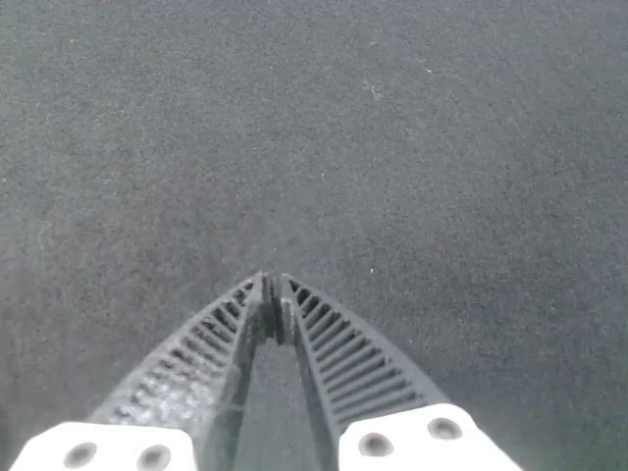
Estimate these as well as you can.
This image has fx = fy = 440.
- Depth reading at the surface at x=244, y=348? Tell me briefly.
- About 10.5 centimetres from the camera.
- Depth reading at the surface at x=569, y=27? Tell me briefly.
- About 21.2 centimetres from the camera.
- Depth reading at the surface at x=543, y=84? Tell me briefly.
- About 20.3 centimetres from the camera.
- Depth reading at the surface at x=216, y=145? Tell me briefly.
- About 20.7 centimetres from the camera.
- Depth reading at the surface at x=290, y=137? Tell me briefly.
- About 20.5 centimetres from the camera.
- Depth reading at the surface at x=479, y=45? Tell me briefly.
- About 21.3 centimetres from the camera.
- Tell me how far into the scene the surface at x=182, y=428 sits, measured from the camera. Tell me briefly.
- The depth is 7.9 centimetres.
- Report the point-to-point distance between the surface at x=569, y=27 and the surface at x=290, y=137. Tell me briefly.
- It's about 14.3 centimetres.
